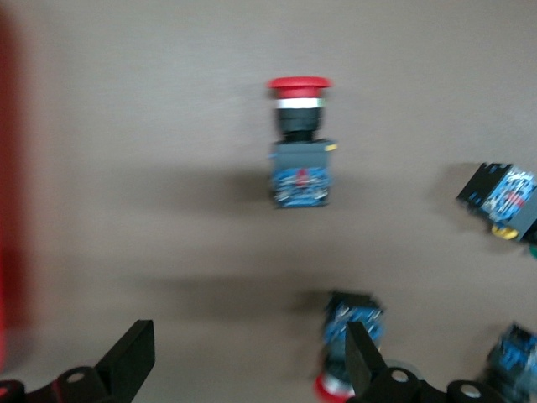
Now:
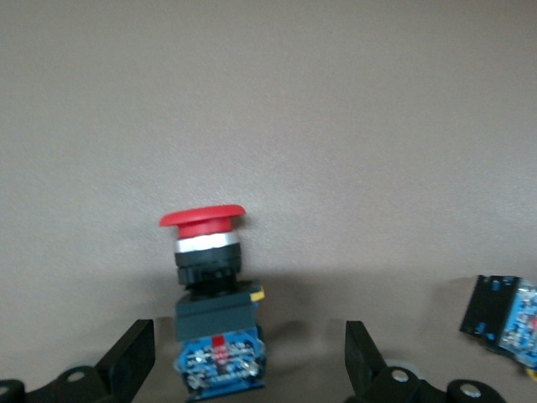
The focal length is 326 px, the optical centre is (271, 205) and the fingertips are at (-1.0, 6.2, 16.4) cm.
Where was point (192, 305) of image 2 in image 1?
[287, 146]
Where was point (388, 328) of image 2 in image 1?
[407, 189]
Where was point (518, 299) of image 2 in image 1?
[505, 179]
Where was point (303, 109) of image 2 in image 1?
[384, 2]
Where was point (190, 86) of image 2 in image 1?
out of view
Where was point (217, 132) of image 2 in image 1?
[312, 13]
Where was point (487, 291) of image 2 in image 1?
[485, 173]
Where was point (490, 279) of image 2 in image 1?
[490, 165]
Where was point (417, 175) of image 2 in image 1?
[461, 77]
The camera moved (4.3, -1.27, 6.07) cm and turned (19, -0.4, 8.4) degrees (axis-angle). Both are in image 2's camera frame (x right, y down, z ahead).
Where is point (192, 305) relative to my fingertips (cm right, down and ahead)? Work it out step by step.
Same point in image 1: (287, 146)
Lens distortion: small
With the camera's turn undone = (287, 146) rotated by (-19, 0.4, -8.4) degrees = (288, 253)
Disparity in x = 288 − 192 = 96 px
Pixels from centre = 288 − 271 = 17 px
Depth = (focal length × move right − pixels from centre × move ahead) / disparity = (326 × 4.3 − 17 × 6.07) / 96 = (1401.8 − 103.19) / 96 = 1298.61 / 96 = 13.5 cm
Right of the camera = (x − centre x) × depth / focal length = (192 − 271) × 13.5 / 326 = -3.3 cm
Down from the camera = (y − centre y) × depth / focal length = (305 − 205) × 13.5 / 326 = 4.1 cm
From the fingertips = (right, down, depth) − fingertips = (-3.3, 4.1, 13.5) − (-1.0, 6.2, 16.4) = (-2.3, -2.1, -2.9) cm
Would the fingertips close on that exact spot? no
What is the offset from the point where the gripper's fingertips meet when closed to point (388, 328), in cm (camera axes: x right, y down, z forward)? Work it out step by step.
Same point in image 1: (407, 189)
Lens distortion: small
With the camera's turn undone = (407, 189) rotated by (-19, 0.4, -8.4) degrees = (418, 278)
Disparity in y = 278 − 328 = -50 px
Pixels from centre = 278 − 205 = 73 px
Depth = (focal length × move down − pixels from centre × move ahead) / disparity = (326 × (-1.27) − 73 × 6.07) / (-50) = (-414.02 − 443.11) / (-50) = -857.13 / (-50) = 17.1 cm
Right of the camera = (x − centre x) × depth / focal length = (388 − 271) × 17.1 / 326 = 6.1 cm
Down from the camera = (y − centre y) × depth / focal length = (328 − 205) × 17.1 / 326 = 6.5 cm
From the fingertips = (right, down, depth) − fingertips = (6.1, 6.5, 17.1) − (-1.0, 6.2, 16.4) = (7.1, 0.3, 0.7) cm
Would the fingertips close on that exact spot? no
